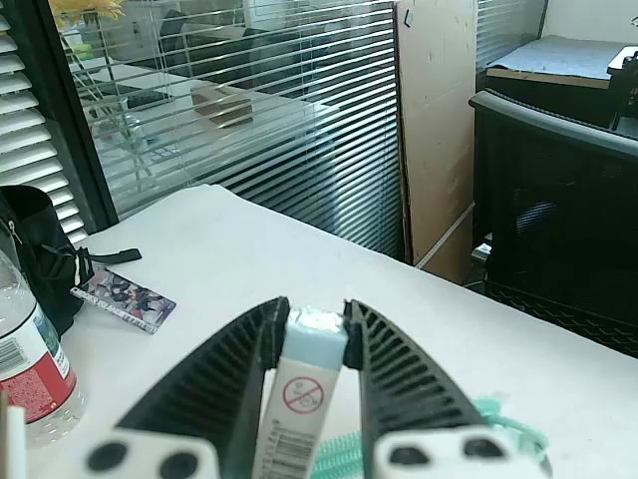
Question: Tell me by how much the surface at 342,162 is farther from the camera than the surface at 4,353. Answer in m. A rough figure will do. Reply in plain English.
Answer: Just about 0.77 m.

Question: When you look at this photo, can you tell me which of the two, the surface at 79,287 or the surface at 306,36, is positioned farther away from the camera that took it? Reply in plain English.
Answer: That would be the surface at 306,36.

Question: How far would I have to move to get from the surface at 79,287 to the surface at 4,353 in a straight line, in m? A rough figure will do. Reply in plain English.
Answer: Estimated: 0.17 m.

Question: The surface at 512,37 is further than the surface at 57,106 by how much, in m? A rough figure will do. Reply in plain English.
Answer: About 0.91 m further away.

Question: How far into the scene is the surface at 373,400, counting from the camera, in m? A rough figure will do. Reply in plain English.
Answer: The surface at 373,400 sits about 0.09 m away.

